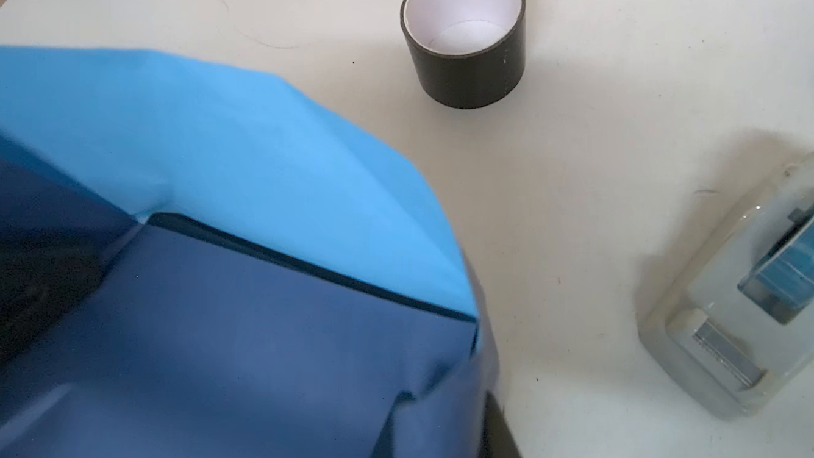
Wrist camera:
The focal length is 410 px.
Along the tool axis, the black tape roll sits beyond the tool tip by 273 mm.
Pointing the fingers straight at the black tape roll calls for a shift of 16 mm to the right and 53 mm up.
